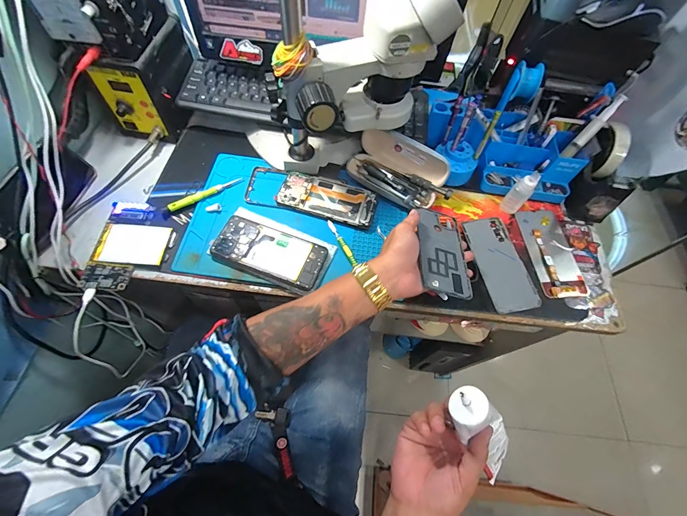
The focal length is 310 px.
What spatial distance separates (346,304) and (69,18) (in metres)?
0.513

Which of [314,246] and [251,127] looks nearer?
[314,246]

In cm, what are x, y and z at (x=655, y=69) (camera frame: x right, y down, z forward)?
(52.3, -31.6, 51.4)

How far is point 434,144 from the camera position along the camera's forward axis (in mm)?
563

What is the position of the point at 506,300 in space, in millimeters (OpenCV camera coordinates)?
(241, 63, 460)

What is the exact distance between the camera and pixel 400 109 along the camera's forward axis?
0.477m

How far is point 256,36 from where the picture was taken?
0.501m

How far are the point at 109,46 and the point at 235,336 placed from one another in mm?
435

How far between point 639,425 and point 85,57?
7.119 ft

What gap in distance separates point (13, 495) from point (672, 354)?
6.967 feet

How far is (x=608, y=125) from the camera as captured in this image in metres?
0.495

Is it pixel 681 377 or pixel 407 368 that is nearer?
pixel 407 368

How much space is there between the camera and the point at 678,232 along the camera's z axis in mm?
1470

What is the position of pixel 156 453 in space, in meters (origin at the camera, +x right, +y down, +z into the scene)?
(-0.153, 0.160, 0.259)

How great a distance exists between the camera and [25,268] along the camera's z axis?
17.23 inches

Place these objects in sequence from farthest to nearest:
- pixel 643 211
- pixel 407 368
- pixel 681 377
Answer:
pixel 643 211
pixel 681 377
pixel 407 368

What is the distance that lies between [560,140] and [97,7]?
698 mm

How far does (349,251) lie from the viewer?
476 millimetres

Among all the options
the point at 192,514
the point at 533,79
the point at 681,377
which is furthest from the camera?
the point at 681,377

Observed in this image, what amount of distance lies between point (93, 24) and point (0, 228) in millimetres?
288

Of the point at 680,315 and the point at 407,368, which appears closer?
the point at 407,368

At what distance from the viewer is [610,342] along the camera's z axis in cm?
159.4

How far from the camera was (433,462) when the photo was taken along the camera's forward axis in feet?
1.121
